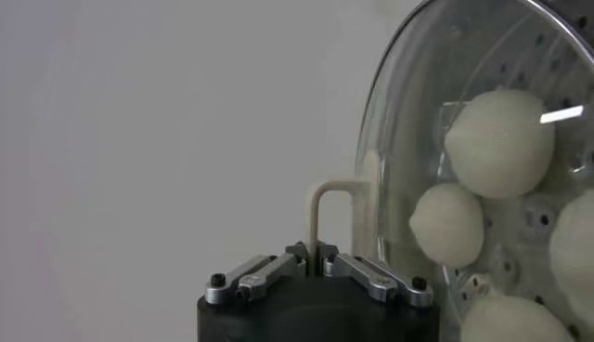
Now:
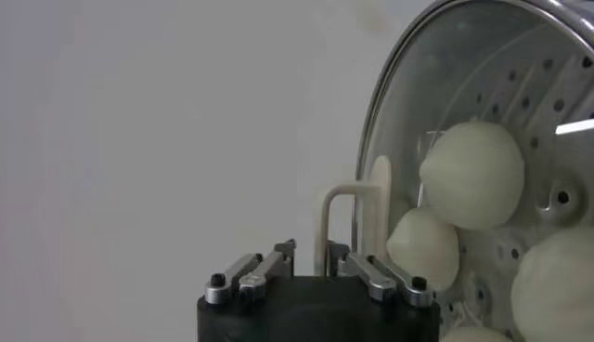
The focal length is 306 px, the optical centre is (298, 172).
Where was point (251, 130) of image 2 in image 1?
[263, 121]
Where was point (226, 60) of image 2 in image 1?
[238, 52]
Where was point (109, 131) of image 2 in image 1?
[124, 125]
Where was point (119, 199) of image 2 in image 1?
[135, 191]
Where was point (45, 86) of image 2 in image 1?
[61, 82]
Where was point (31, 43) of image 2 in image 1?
[46, 40]
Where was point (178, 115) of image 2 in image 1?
[191, 108]
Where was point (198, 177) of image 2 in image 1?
[212, 169]
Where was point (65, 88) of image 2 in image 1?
[80, 84]
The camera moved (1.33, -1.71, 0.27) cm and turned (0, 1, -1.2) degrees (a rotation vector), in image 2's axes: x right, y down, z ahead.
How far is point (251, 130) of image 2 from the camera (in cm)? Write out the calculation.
In image 1: (263, 121)
Lens distortion: small
With the camera's turn undone = (263, 121) rotated by (0, -1, 1.2) degrees = (259, 120)
Disparity in y = 120 - 130 = -10 px
Pixels from centre = 120 - 172 = -52 px
Depth = (focal length * move down - pixels from centre * move ahead) / disparity = (306 * (-1.71) - (-52) * 0.27) / (-10) = (-523.26 - (-14.04)) / (-10) = -509.22 / (-10) = 50.9 cm
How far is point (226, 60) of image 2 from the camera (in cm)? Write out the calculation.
In image 1: (238, 52)
Lens distortion: small
With the camera's turn undone = (238, 52) rotated by (0, -1, 1.2) degrees = (235, 50)
Disparity in y = 50 - 60 = -10 px
Pixels from centre = 50 - 172 = -122 px
Depth = (focal length * move down - pixels from centre * move ahead) / disparity = (306 * (-1.71) - (-122) * 0.27) / (-10) = (-523.26 - (-32.94)) / (-10) = -490.32 / (-10) = 49.0 cm
